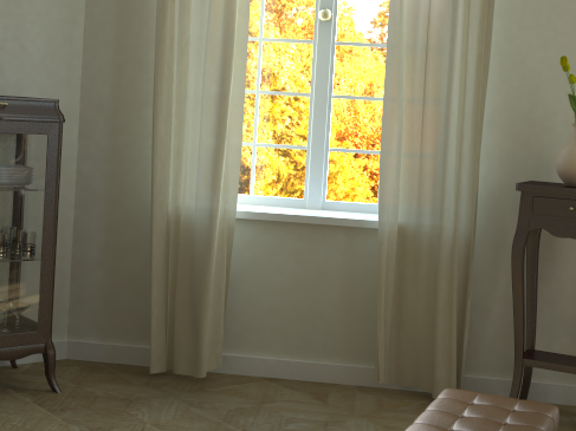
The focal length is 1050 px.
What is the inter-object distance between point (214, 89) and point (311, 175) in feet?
2.68

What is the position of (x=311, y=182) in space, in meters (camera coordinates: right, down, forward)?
(0.13, -0.18, 5.70)

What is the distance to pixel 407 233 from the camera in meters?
5.30

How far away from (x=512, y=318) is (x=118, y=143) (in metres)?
2.22

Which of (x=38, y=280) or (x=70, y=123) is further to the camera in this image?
(x=70, y=123)

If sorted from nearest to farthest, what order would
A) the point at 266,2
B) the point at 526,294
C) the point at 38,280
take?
1. the point at 38,280
2. the point at 526,294
3. the point at 266,2

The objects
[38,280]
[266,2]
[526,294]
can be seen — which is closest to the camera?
[38,280]

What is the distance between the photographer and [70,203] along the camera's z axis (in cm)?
555

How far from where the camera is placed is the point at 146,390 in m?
5.14

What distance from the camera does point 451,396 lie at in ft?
10.7

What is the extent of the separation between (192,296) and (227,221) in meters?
0.42

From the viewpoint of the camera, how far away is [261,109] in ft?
18.8

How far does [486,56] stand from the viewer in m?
5.09

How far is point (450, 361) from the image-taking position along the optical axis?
5216 millimetres

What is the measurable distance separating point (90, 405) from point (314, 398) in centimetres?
108

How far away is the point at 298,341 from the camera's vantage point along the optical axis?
5504mm

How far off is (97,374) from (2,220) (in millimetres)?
1054

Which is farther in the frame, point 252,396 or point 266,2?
point 266,2

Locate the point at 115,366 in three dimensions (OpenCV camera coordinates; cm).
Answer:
(-90, 79, 554)

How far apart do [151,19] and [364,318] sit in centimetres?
191

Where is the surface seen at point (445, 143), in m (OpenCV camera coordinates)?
(0.77, -0.35, 5.12)

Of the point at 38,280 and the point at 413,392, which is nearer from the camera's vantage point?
the point at 38,280

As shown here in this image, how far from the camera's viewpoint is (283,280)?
5.48 metres
